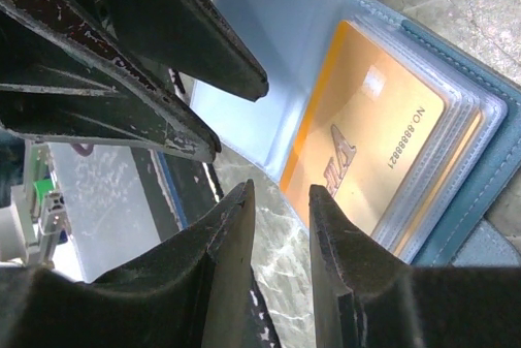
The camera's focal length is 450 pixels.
gripper to the gold credit card located at (375, 111): go left or go right?
A) left
B) right

B

How much more must the gripper move forward for its fingers to be level with the gold credit card located at (375, 111)?

25 millimeters

How far must the fingertips go to be at the blue card holder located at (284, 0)?
A) 353 millimeters
B) 85 millimeters
C) 173 millimeters

B

